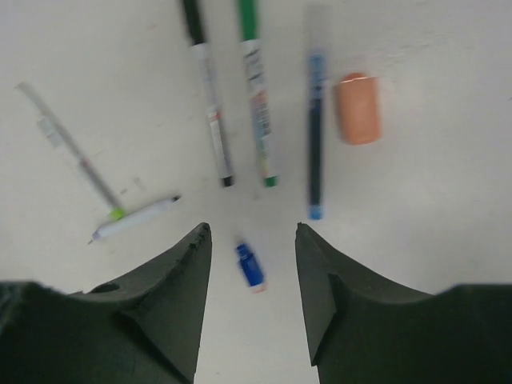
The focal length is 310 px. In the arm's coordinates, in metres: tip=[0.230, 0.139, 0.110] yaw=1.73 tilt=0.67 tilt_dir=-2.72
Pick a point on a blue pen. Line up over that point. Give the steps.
Blue pen: at (317, 12)
Spot straight below the gripper: (279, 190)
Error right in the picture ≈ 0.022 m
Error up in the picture ≈ 0.119 m
Picture right, in the arm's axes = (cos(yaw), sin(yaw)) = (cos(1.73), sin(1.73)) = (-0.159, 0.987)
Picture up, in the arm's axes = (-sin(yaw), cos(yaw)) = (-0.987, -0.159)
Move = error right · picture right + error up · picture up = 0.022 · (-0.159, 0.987) + 0.119 · (-0.987, -0.159) = (-0.121, 0.003) m
Target = tip + move = (0.230, 0.139) + (-0.121, 0.003) = (0.109, 0.142) m
Distance to move = √((-0.121)² + 0.003²) = 0.121 m
Already lined up (within 0.02 m)? 0.121 ≥ 0.02, so no
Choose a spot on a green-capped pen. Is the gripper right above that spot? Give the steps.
Green-capped pen: at (251, 44)
Spot straight below the gripper: (279, 190)
Error right in the picture ≈ -0.018 m
Error up in the picture ≈ 0.100 m
Picture right, in the arm's axes = (cos(yaw), sin(yaw)) = (cos(1.73), sin(1.73)) = (-0.159, 0.987)
Picture up, in the arm's axes = (-sin(yaw), cos(yaw)) = (-0.987, -0.159)
Move = error right · picture right + error up · picture up = -0.018 · (-0.159, 0.987) + 0.100 · (-0.987, -0.159) = (-0.096, -0.034) m
Target = tip + move = (0.230, 0.139) + (-0.096, -0.034) = (0.134, 0.105) m
Distance to move = √((-0.096)² + (-0.034)²) = 0.102 m
Lined up (within 0.02 m)? 0.102 ≥ 0.02, so no
